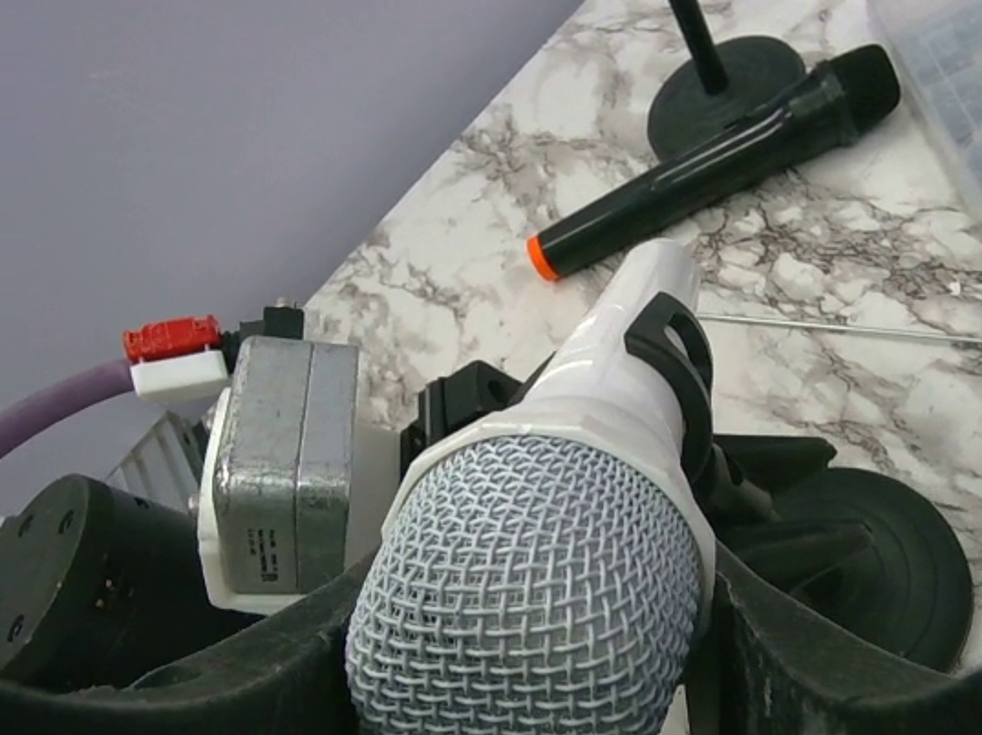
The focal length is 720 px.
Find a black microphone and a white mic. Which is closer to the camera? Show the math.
Black microphone: pixel (847, 92), depth ≈ 39.6 cm
White mic: pixel (531, 613), depth ≈ 7.8 cm
Comparison: 7.8 < 39.6
Answer: white mic
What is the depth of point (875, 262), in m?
0.39
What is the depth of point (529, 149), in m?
0.58
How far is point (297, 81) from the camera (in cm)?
58.8
